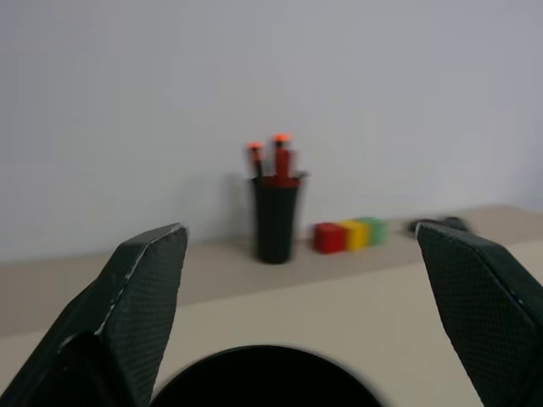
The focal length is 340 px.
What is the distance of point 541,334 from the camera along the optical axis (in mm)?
56

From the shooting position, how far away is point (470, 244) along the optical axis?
7.5 cm

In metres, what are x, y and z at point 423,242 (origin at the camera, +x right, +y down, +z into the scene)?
(0.045, 0.011, 0.098)

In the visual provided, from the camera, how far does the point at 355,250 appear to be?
554 mm

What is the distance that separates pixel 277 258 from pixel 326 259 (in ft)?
0.264

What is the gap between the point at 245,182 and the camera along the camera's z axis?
567mm

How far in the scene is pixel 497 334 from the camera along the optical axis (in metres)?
0.066

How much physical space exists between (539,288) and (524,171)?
39.35 inches

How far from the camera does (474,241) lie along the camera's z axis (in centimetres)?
7.7

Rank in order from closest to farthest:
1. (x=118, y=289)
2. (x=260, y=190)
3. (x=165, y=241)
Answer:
1. (x=118, y=289)
2. (x=165, y=241)
3. (x=260, y=190)

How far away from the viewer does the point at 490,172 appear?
0.807 meters

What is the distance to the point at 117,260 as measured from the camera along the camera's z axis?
0.230 feet

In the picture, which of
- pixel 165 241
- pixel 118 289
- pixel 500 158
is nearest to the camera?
pixel 118 289

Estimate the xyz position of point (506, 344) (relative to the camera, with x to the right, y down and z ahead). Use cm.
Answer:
(4.5, 2.7, 6.3)

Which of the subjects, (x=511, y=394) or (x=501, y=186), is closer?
(x=511, y=394)

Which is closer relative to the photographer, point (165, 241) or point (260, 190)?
point (165, 241)

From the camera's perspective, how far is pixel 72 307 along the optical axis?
0.201 ft

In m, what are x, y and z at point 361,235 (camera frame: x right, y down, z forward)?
(0.151, 0.050, 0.558)

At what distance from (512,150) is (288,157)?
679 mm

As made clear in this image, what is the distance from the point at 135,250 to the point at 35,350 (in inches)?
0.96

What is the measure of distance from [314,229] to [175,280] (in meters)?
0.465

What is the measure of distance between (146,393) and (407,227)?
2.039 ft

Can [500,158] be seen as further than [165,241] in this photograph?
Yes
